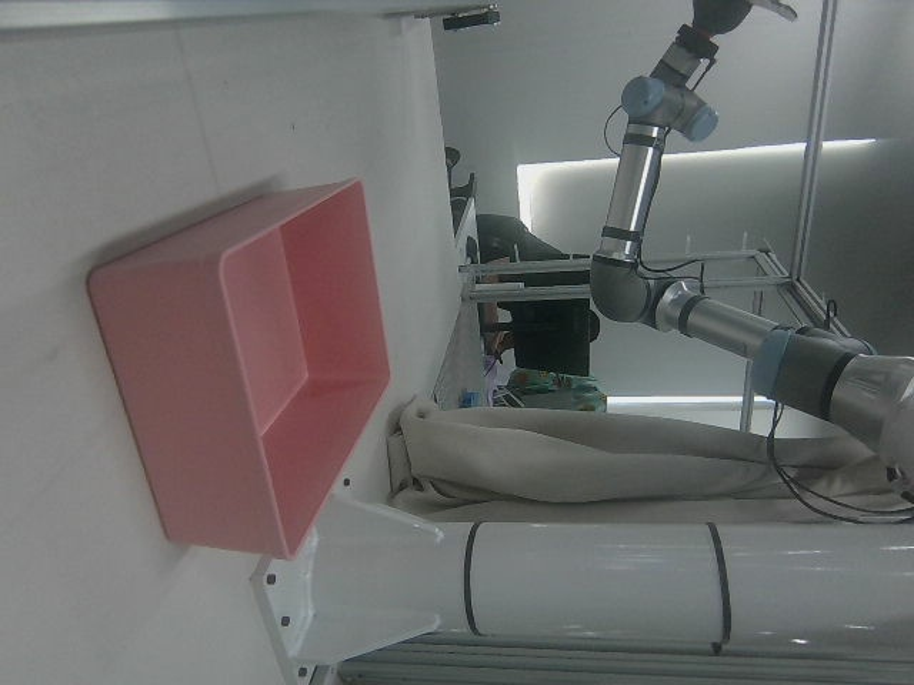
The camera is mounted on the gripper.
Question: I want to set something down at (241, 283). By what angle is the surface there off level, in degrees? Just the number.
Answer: 1

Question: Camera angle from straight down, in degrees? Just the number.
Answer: 80

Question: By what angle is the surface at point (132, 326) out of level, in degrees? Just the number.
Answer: 85

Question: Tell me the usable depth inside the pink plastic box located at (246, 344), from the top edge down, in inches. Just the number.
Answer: 3.9

